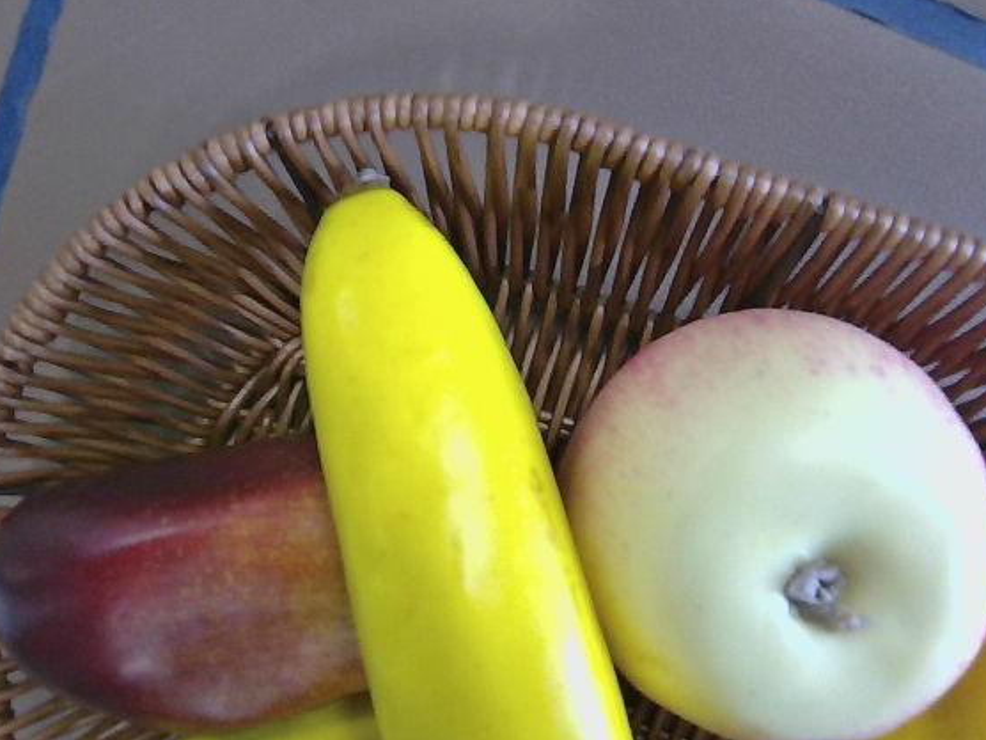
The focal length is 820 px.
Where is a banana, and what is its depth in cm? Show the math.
Position in the image: (490, 669)
Edge pixels: (341, 541), (555, 485)
Size in pixels = √((555 - 341)² + (541 - 485)²) = 221 px
Actual size ≈ 3.8 cm
Distance = focal length · actual size / size in pixels = 820 · 3.8 / 221 = 14.1 cm
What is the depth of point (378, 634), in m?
0.137
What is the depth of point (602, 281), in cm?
19.0
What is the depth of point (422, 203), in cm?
18.2
